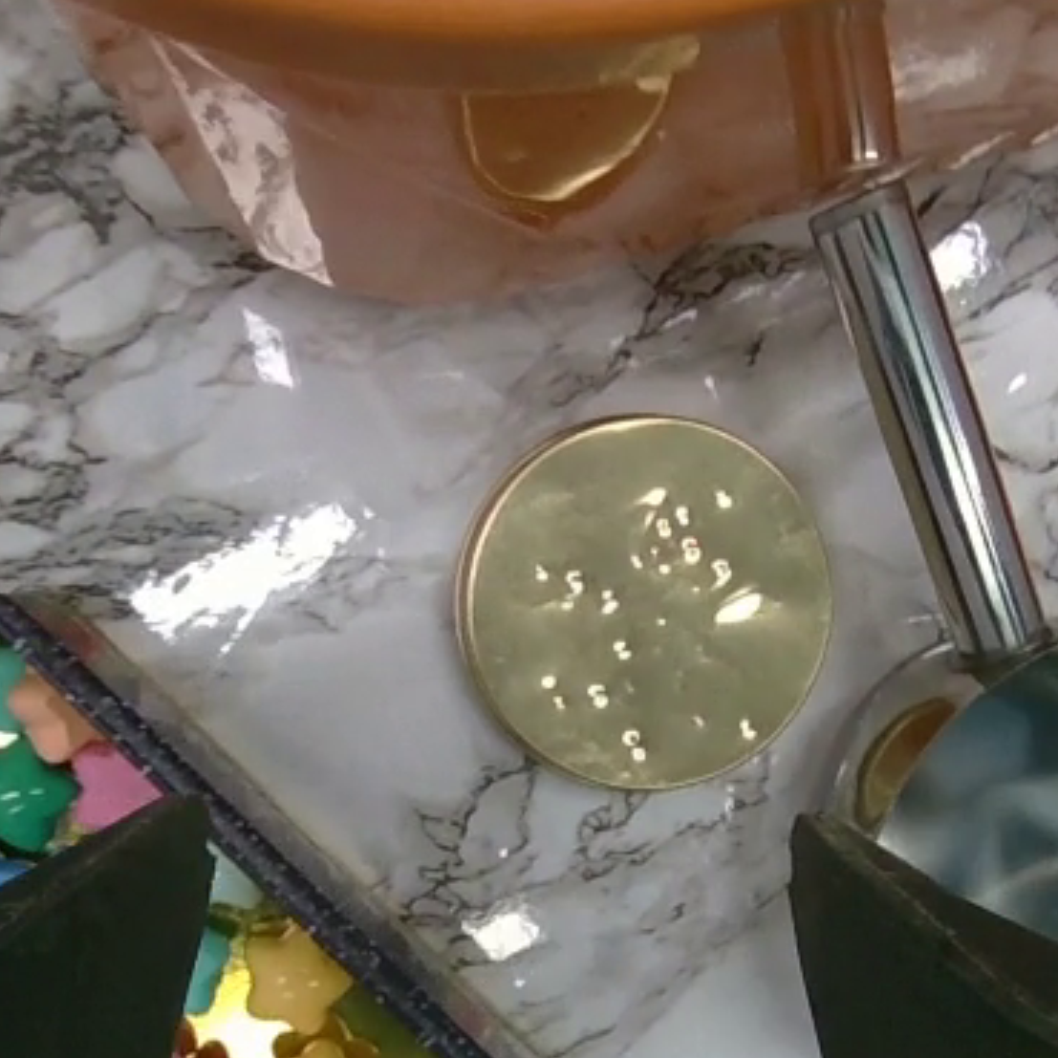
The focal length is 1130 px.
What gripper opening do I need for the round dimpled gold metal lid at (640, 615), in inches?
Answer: About 3 in, judging by the image.
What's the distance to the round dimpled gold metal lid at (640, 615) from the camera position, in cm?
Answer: It's roughly 25 cm from the lens.
